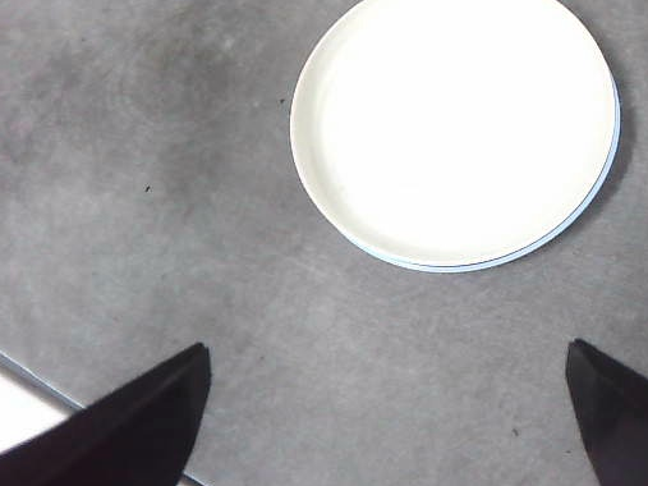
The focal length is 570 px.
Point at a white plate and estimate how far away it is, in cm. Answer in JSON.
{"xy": [456, 111], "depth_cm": 39.2}
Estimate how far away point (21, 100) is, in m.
0.51
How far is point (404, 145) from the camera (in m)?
0.39
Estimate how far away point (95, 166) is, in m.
0.46
